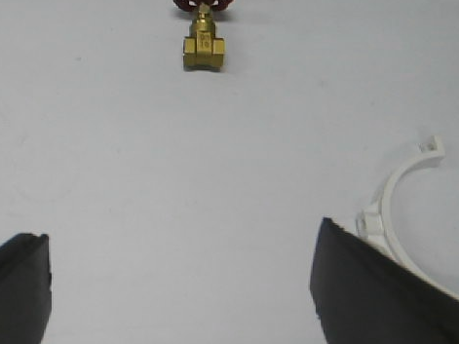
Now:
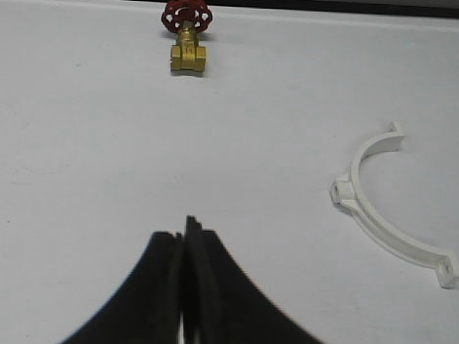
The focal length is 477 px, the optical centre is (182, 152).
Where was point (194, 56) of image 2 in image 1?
[210, 50]
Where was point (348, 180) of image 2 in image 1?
[377, 212]
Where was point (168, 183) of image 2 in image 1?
[178, 213]
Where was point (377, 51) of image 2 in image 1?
[422, 33]
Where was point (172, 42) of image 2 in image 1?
[186, 28]
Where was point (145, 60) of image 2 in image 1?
[154, 50]
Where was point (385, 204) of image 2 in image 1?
[416, 237]
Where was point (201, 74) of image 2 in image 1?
[218, 70]
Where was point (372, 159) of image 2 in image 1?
[406, 179]
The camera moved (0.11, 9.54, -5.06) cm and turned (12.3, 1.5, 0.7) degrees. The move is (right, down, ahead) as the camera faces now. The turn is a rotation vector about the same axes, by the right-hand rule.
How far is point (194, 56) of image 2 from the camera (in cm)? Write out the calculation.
In image 1: (210, 50)
Lens distortion: small
With the camera's turn undone = (210, 50) rotated by (-12.3, -1.5, -0.7) degrees = (196, 154)
Parallax in y = 154 - 56 = 98 px
Pixels from centre = 154 - 152 = 2 px
Depth = (focal length * move down - pixels from centre * move ahead) / parallax = (477 * 9.54 - 2 * (-5.06)) / 98 = (4550.58 - (-10.12)) / 98 = 4560.7 / 98 = 46.5 cm
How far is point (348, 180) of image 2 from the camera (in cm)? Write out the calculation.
In image 1: (377, 212)
Lens distortion: small
With the camera's turn undone = (377, 212) rotated by (-12.3, -1.5, -0.7) degrees = (373, 317)
Parallax in y = 317 - 180 = 137 px
Pixels from centre = 317 - 152 = 165 px
Depth = (focal length * move down - pixels from centre * move ahead) / parallax = (477 * 9.54 - 165 * (-5.06)) / 137 = (4550.58 - (-834.9)) / 137 = 5385.48 / 137 = 39.3 cm
